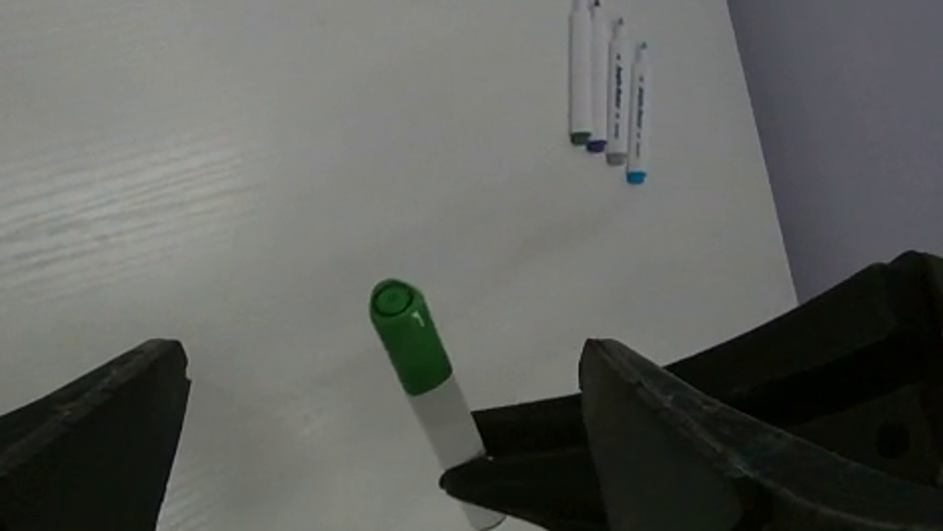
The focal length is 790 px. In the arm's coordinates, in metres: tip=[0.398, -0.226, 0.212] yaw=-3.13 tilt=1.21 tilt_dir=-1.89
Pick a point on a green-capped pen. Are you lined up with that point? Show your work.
Green-capped pen: at (399, 309)
Going straight down, the gripper lands at: (65, 386)
Error right in the image ~ 0.011 m
Error up in the image ~ 0.010 m
Image right, in the arm's axes = (cos(yaw), sin(yaw)) = (cos(-3.13), sin(-3.13)) = (-1.000, -0.012)
Image up, in the arm's axes = (-sin(yaw), cos(yaw)) = (0.012, -1.000)
Move = error right * image right + error up * image up = 0.011 * (-1.000, -0.012) + 0.010 * (0.012, -1.000) = (-0.011, -0.010) m
Goal = tip + move = (0.398, -0.226) + (-0.011, -0.010) = (0.387, -0.236) m
Length of the move = sqrt((-0.011)**2 + (-0.010)**2) = 0.015 m
Lined up (within 0.02 m)? 0.015 < 0.02, so yes
